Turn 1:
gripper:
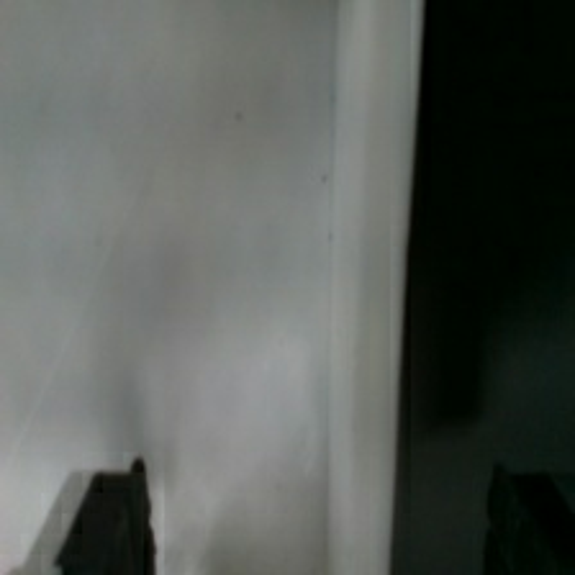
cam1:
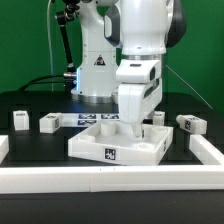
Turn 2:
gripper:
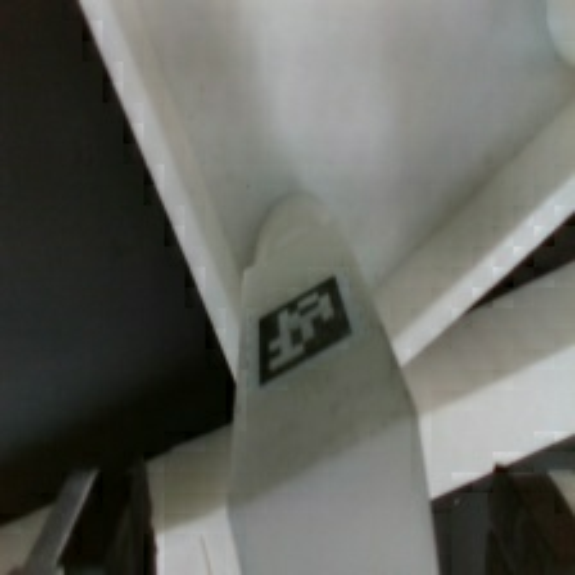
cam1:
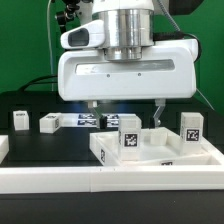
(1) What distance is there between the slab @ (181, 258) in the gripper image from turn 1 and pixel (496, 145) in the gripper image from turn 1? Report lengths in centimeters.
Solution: 6.5
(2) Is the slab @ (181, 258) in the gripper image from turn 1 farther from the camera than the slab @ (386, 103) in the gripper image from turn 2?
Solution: No.
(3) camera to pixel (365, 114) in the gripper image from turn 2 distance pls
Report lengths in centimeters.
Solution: 14.2
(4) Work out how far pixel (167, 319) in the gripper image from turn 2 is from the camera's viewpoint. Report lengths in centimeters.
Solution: 15.4
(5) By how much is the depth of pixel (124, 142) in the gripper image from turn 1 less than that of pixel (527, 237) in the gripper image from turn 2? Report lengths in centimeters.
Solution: 5.0
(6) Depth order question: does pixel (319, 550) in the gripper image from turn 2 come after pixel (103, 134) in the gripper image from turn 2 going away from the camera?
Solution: No.
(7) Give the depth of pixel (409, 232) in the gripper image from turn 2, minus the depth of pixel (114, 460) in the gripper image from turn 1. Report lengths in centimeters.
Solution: 6.1
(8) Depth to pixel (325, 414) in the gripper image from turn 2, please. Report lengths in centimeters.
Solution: 7.0
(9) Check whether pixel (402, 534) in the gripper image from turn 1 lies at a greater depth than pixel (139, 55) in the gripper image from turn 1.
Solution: Yes.
